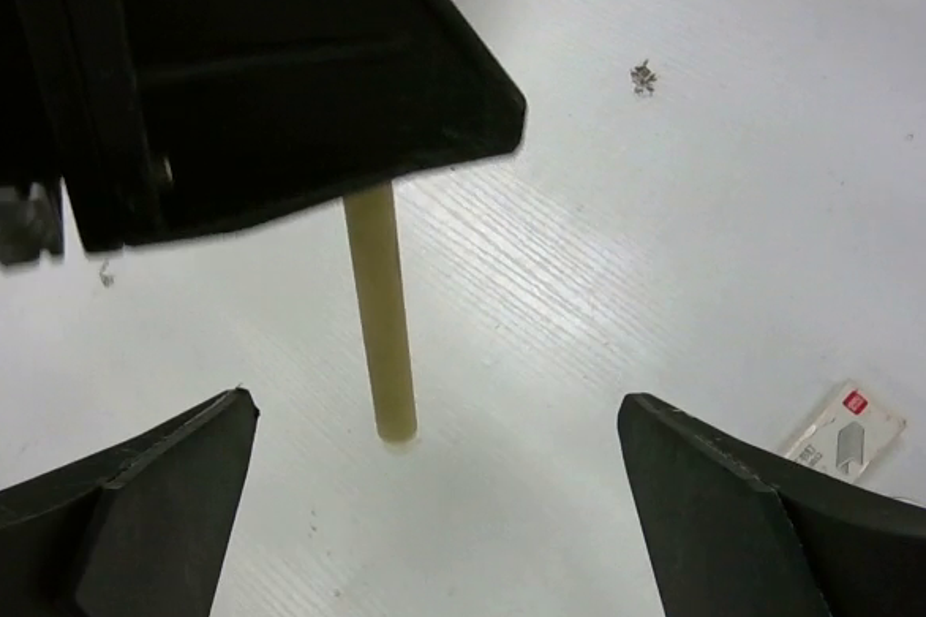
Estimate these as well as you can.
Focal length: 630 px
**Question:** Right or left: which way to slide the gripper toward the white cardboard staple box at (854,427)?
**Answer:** right

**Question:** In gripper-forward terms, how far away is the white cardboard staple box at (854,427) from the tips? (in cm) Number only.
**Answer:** 6.4

